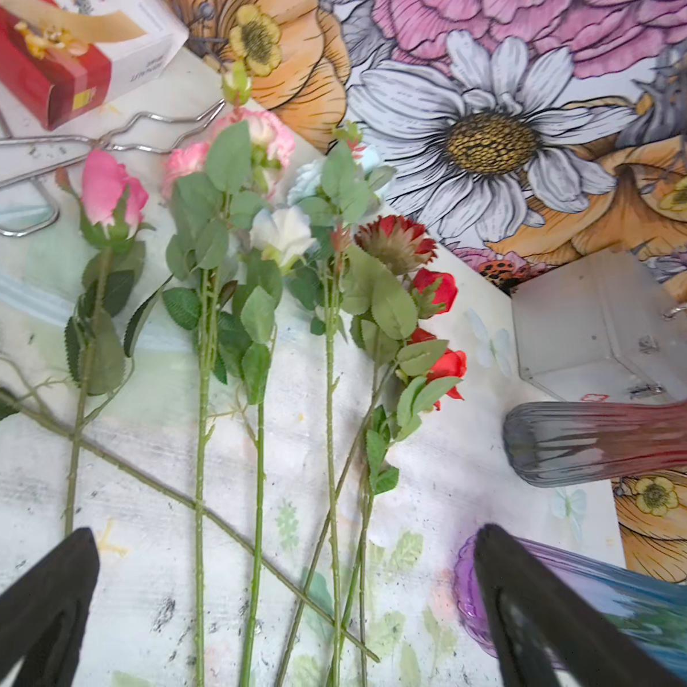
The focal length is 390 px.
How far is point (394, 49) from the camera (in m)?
0.39
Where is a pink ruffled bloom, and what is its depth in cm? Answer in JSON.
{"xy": [106, 180], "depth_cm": 26.7}
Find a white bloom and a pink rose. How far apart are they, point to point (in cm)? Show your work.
White bloom: pixel (282, 237), depth ≈ 33.6 cm
Pink rose: pixel (186, 158), depth ≈ 30.6 cm
Gap in the image plane ≈ 9.1 cm
Depth gap = 33.6 − 30.6 = 3.0 cm
Straight-line distance = √(gap in the image plane² + depth gap²) = √(9.1² + 3.0²) = 9.6 cm
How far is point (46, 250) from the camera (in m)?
0.28
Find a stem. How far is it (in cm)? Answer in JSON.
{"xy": [106, 253], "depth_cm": 27.8}
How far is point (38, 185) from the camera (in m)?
0.28
